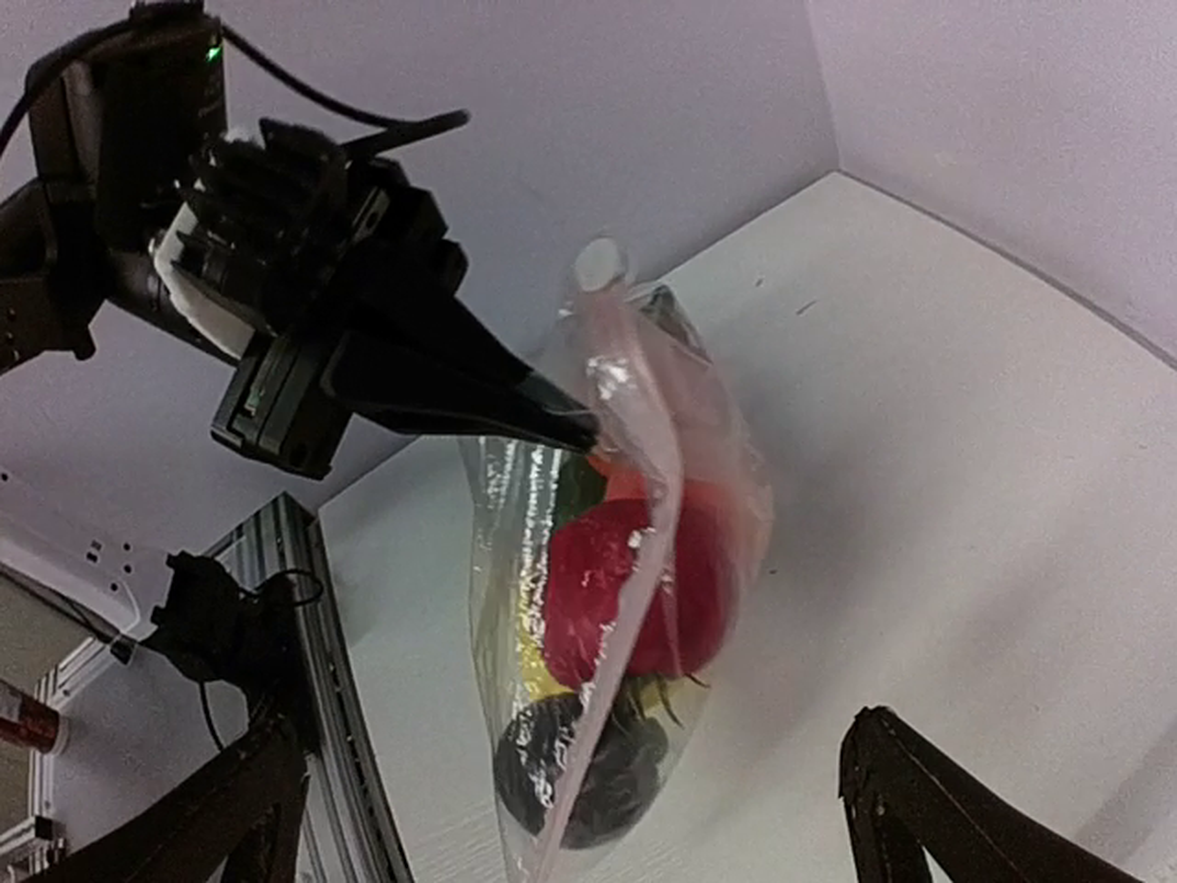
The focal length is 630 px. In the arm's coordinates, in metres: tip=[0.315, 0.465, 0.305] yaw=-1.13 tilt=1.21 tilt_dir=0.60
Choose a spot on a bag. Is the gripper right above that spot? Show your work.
Bag: pixel (558, 602)
Going straight down, the gripper lands at: (772, 845)
Error right in the image ≈ -0.037 m
Error up in the image ≈ 0.073 m
Image right, in the arm's axes = (cos(yaw), sin(yaw)) = (cos(-1.13), sin(-1.13)) = (0.427, -0.904)
Image up, in the arm's axes = (-sin(yaw), cos(yaw)) = (0.904, 0.427)
Move = error right * image right + error up * image up = -0.037 * (0.427, -0.904) + 0.073 * (0.904, 0.427) = (0.050, 0.065) m
Goal = tip + move = (0.315, 0.465) + (0.050, 0.065) = (0.365, 0.530) m
Length of the move = sqrt(0.050^2 + 0.065^2) = 0.082 m
Lined up (within 0.02 m)? 0.082 >= 0.02, so no
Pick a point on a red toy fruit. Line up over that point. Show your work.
Red toy fruit: pixel (594, 547)
Going straight down, the gripper lands at: (772, 845)
Error right in the image ≈ -0.018 m
Error up in the image ≈ 0.085 m
Image right, in the arm's axes = (cos(yaw), sin(yaw)) = (cos(-1.13), sin(-1.13)) = (0.427, -0.904)
Image up, in the arm's axes = (-sin(yaw), cos(yaw)) = (0.904, 0.427)
Move = error right * image right + error up * image up = -0.018 * (0.427, -0.904) + 0.085 * (0.904, 0.427) = (0.069, 0.053) m
Goal = tip + move = (0.315, 0.465) + (0.069, 0.053) = (0.384, 0.518) m
Length of the move = sqrt(0.069^2 + 0.053^2) = 0.087 m
Already lined up (within 0.02 m)? 0.087 >= 0.02, so no
